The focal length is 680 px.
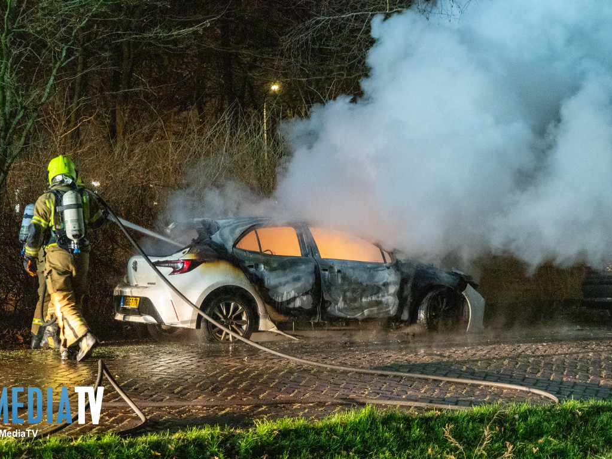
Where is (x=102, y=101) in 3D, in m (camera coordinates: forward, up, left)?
(19.13, 3.60, 5.74)

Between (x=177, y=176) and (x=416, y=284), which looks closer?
(x=416, y=284)

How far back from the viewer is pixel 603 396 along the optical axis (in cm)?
552

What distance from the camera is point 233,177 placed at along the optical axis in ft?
38.8

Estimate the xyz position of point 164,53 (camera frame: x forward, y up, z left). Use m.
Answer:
(19.56, 5.07, 4.08)

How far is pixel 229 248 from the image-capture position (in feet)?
25.9

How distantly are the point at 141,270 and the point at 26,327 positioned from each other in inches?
68.2

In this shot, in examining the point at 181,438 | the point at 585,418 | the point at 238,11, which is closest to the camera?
the point at 181,438

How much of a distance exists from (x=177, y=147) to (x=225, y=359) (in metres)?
6.83

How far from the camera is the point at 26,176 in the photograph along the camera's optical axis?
9.78 meters

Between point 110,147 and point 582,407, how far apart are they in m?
10.7

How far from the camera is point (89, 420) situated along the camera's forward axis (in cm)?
441

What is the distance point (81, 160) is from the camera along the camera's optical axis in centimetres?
1146

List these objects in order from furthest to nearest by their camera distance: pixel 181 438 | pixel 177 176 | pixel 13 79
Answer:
pixel 177 176 → pixel 13 79 → pixel 181 438

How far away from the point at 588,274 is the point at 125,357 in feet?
24.4

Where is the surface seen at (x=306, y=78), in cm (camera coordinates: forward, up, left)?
(1309, 291, 0)

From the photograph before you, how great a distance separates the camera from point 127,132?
16.2 metres

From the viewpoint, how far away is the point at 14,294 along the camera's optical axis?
823cm

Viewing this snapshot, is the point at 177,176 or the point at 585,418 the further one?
the point at 177,176

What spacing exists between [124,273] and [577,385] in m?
6.04

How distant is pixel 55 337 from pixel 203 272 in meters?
1.69

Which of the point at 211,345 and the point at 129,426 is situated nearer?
the point at 129,426

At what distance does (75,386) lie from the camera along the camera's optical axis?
5.40m
